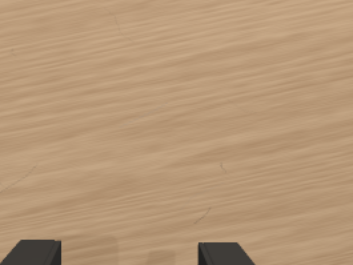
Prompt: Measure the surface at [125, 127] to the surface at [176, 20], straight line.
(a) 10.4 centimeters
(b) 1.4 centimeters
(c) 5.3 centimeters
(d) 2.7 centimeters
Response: c

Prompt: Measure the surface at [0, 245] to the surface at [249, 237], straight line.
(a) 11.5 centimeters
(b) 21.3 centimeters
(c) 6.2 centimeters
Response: a

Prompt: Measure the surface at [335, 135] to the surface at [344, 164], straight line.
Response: 1.4 centimeters

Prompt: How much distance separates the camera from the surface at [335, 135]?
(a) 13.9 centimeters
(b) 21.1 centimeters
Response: b

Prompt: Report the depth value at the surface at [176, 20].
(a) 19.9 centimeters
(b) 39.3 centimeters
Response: a

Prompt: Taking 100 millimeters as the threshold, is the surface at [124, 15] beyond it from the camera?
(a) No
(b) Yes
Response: b

